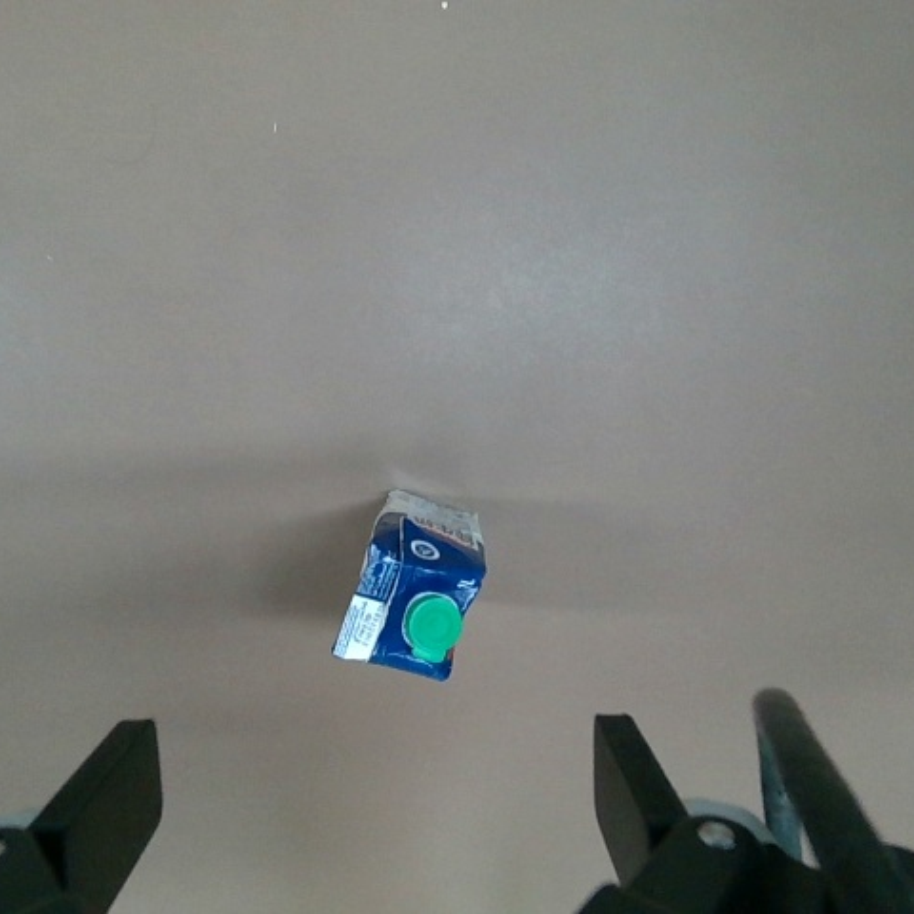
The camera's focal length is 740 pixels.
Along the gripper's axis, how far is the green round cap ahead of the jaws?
Around 23.5 cm
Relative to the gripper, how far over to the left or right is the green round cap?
Right by 1.6 cm
